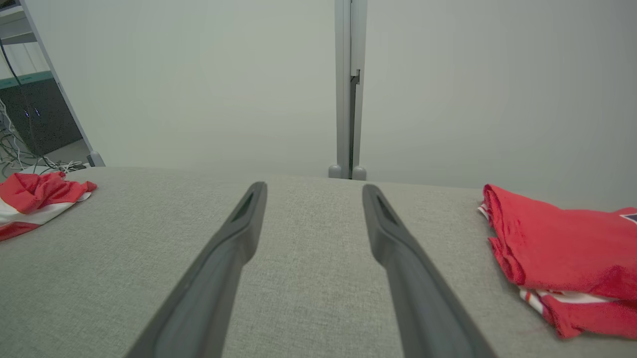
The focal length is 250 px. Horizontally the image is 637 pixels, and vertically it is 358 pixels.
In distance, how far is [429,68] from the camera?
53.5 cm

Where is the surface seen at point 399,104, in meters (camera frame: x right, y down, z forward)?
(0.203, -0.177, 0.590)

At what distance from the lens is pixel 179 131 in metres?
0.791

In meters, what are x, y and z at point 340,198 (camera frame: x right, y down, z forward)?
(0.035, 0.032, 0.359)

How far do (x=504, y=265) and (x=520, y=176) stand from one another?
1.679 feet

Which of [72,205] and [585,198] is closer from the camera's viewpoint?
[72,205]

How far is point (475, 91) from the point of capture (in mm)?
534

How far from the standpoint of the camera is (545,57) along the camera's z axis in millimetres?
471

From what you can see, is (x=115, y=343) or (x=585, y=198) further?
(x=585, y=198)

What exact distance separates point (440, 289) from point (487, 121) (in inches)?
25.16

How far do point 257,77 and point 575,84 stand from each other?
0.722m

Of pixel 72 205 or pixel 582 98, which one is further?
pixel 582 98

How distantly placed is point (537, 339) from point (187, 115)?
87.7 cm

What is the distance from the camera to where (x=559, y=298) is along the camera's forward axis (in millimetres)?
191

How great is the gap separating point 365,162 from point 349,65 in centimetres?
25.8

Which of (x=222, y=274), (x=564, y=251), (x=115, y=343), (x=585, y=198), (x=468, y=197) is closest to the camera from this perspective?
(x=222, y=274)

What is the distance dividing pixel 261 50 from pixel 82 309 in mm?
594

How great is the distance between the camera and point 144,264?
0.257m

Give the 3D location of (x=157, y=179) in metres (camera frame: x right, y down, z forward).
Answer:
(-0.300, 0.004, 0.452)

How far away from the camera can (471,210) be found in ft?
1.062

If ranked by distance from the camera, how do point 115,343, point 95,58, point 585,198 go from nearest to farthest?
point 115,343, point 585,198, point 95,58

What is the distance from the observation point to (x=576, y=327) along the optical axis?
0.560 ft

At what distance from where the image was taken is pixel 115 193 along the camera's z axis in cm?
40.4
